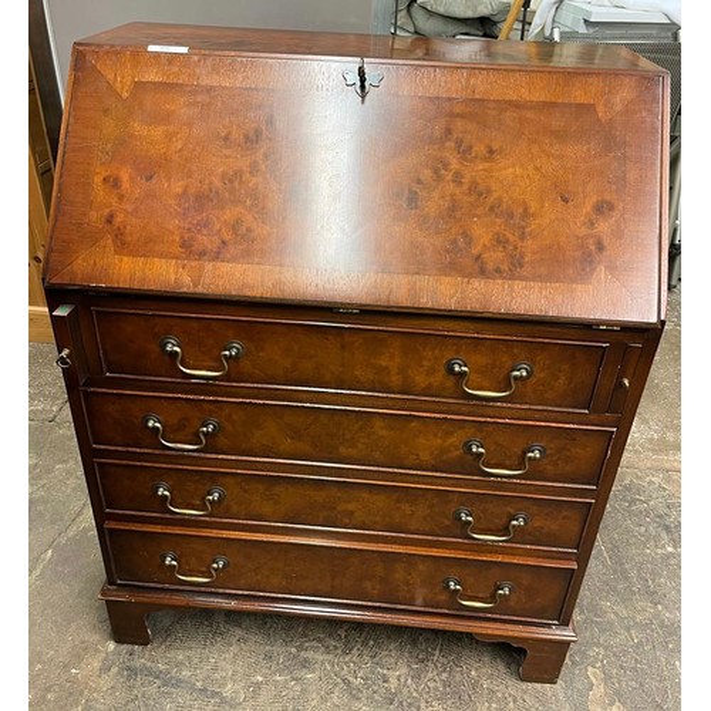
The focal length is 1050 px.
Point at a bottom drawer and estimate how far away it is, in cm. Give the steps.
Location: (339, 572)
Opposite edges: (113, 555), (565, 593)
Size in the image = sqrt((565 - 113)^2 + (593 - 555)^2) = 454 px
Real size ≈ 67.2 cm
Distance from the camera = focal length * real size / size in the image = 1050 * 67.2 / 454 = 155.4 cm
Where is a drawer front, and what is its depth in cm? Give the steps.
Location: (349, 438)
Opposite edges: (88, 417), (605, 455)
Size in the image = sqrt((605 - 88)^2 + (455 - 417)^2) = 518 px
Real size ≈ 70.1 cm
Distance from the camera = focal length * real size / size in the image = 1050 * 70.1 / 518 = 142.1 cm
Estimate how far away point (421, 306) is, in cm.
130.9
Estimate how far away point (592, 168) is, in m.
1.34
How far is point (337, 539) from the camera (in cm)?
152.6
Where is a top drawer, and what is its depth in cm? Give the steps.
Location: (350, 356)
Opposite edges: (98, 339), (597, 373)
Size in the image = sqrt((597 - 98)^2 + (373 - 339)^2) = 500 px
Real size ≈ 64.7 cm
Distance from the camera = focal length * real size / size in the image = 1050 * 64.7 / 500 = 135.9 cm
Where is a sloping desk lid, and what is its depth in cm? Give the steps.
Location: (366, 174)
Opposite edges: (63, 157), (664, 186)
Size in the image = sqrt((664 - 63)^2 + (186 - 157)^2) = 602 px
Real size ≈ 77.2 cm
Distance from the camera = focal length * real size / size in the image = 1050 * 77.2 / 602 = 134.7 cm
